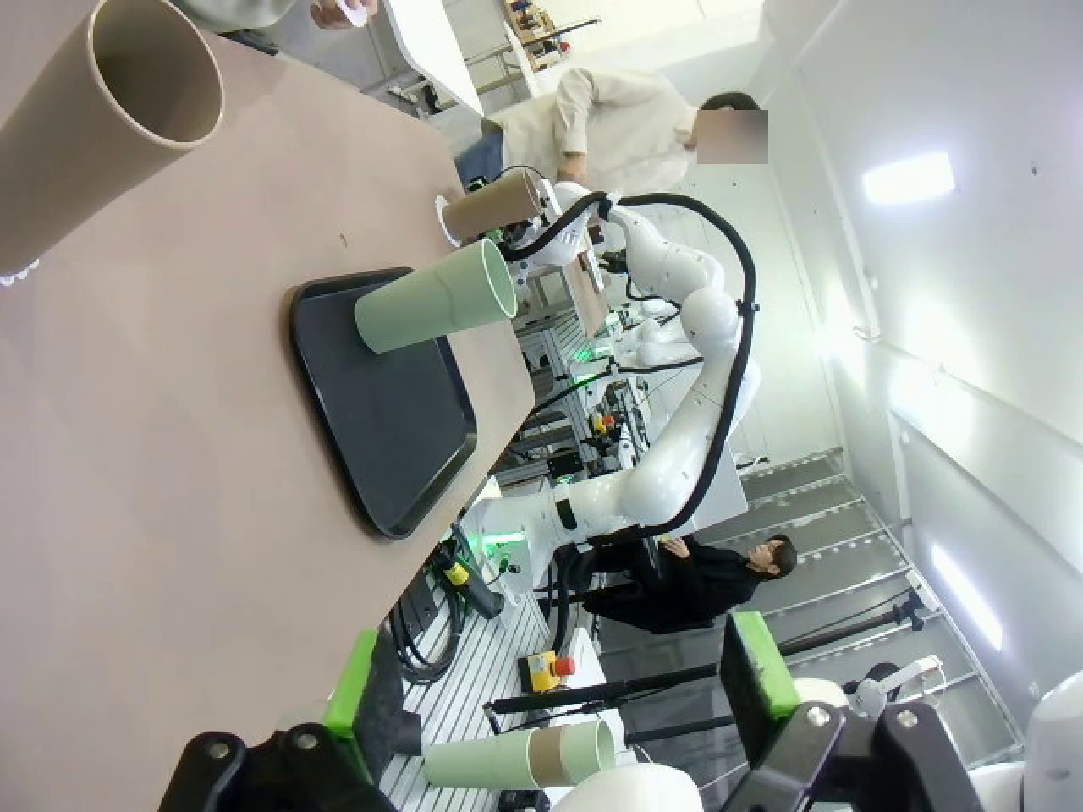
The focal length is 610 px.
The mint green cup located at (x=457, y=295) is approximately 0.069 metres in width.
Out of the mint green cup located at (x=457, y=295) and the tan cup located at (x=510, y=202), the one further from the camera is the tan cup.
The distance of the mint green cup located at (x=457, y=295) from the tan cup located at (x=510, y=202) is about 0.447 metres.
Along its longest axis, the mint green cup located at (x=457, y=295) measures 0.173 metres.
